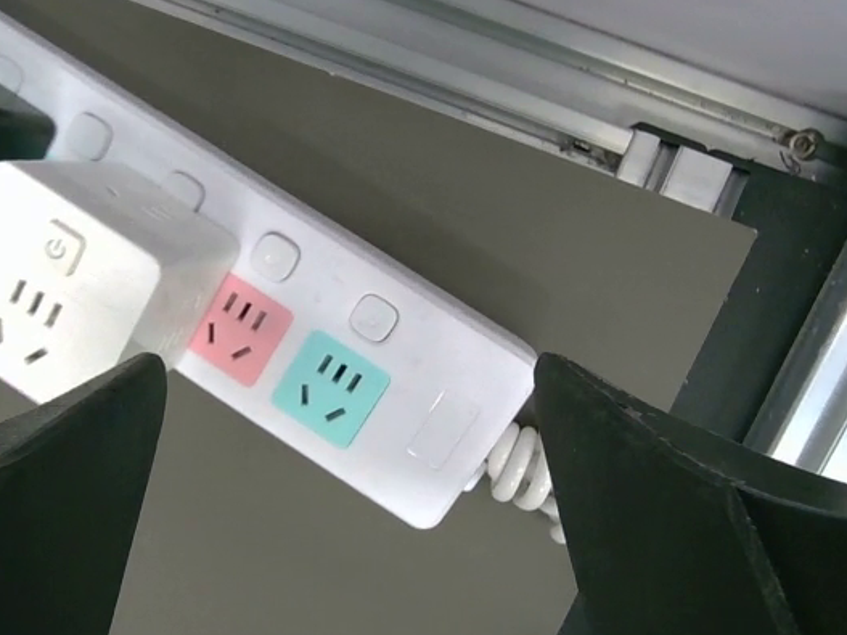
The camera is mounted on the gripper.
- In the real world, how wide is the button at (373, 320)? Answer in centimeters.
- 1.5 centimeters
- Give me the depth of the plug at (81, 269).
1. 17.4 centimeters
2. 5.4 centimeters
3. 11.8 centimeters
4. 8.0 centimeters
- 1
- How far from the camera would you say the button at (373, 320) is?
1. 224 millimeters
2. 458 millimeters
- 1
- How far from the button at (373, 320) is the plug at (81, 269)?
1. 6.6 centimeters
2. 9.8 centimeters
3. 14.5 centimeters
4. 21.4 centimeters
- 2
